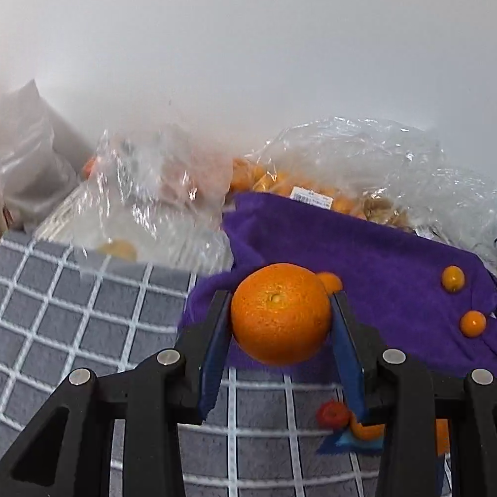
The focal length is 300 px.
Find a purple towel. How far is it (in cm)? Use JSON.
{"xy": [390, 270], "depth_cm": 35.6}
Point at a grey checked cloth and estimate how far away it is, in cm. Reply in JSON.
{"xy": [39, 319], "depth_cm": 18.1}
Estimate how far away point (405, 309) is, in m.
0.30
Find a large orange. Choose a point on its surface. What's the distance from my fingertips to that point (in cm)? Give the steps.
Where the fingertips would meet: at (280, 301), depth: about 13.1 cm
Large orange: at (280, 312), depth: about 10.0 cm
Forward = object depth - fingertip depth = 10.0 - 13.1 = -3.1 cm
Right of the fingertips: about 0.0 cm
Down from the fingertips: about -0.4 cm
Total distance = sqrt(forward^2 + right^2 + down^2) = sqrt((-3.1)^2 + 0.0^2 + (-0.4)^2) = 3.1 cm
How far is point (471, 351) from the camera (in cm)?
26.1
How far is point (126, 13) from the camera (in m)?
0.36
